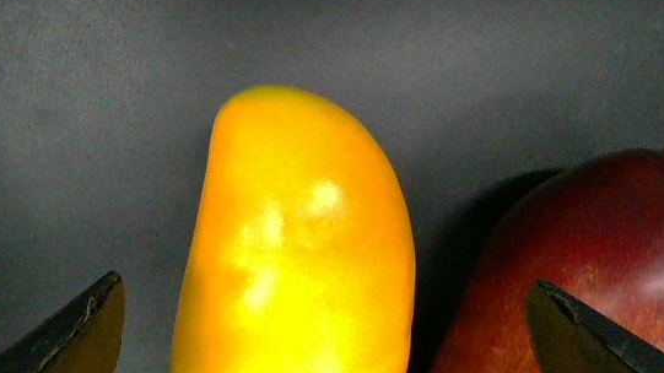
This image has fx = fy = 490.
The estimated depth of the red-and-yellow mango at 492,350 from the camera is 13 cm.
The estimated depth of the yellow-orange mango at 291,288 from the camera is 10 cm.
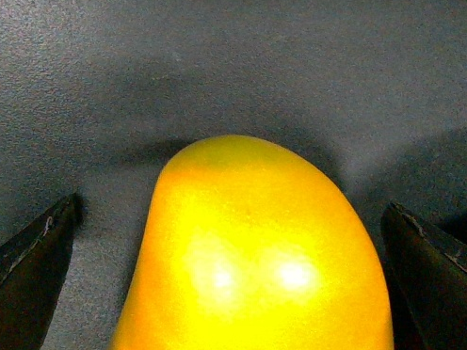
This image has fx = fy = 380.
The estimated depth of the mango from the camera is 6 cm.
